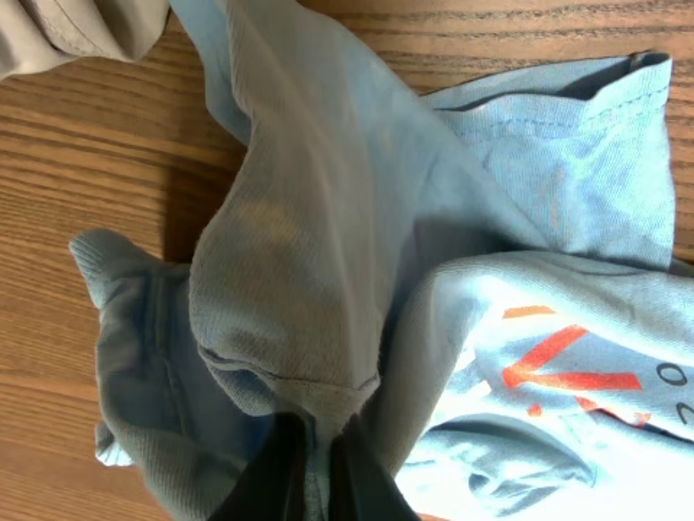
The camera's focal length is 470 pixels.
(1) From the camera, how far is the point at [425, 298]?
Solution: 17.1 cm.
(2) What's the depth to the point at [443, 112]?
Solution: 16.3 cm.
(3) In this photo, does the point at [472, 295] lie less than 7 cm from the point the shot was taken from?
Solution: No.
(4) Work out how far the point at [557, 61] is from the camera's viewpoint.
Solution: 15.3 cm.
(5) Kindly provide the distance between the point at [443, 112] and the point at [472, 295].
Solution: 6.6 cm.
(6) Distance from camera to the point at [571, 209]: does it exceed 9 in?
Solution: No.
